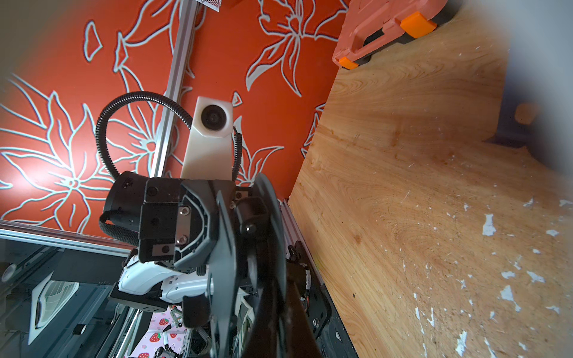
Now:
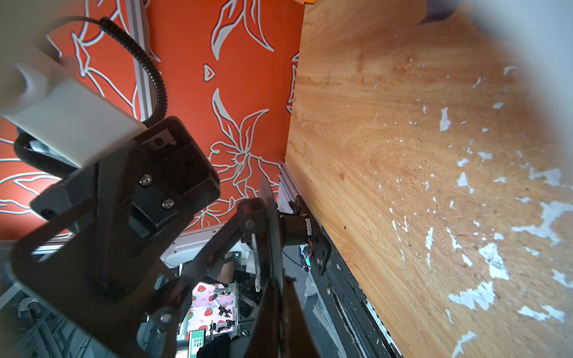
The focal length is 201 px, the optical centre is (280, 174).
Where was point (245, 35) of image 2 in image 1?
[279, 77]
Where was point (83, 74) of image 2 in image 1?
[116, 70]
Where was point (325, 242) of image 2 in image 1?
[325, 303]
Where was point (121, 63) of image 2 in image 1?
[156, 70]
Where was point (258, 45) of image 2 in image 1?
[289, 89]
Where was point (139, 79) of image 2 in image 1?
[169, 88]
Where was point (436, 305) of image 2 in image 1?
out of view
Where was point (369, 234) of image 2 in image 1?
[383, 312]
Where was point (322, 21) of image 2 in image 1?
[356, 88]
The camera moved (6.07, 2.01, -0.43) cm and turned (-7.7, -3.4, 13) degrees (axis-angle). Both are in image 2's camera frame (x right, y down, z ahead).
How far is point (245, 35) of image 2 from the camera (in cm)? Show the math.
Match in image 1: (279, 77)
Lens distortion: small, but non-square pixels can throw off triangulation
Estimated depth ≈ 57.5 cm
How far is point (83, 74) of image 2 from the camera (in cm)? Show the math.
Match in image 1: (116, 70)
Lens distortion: small, but non-square pixels can throw off triangulation
Estimated depth ≈ 52.2 cm
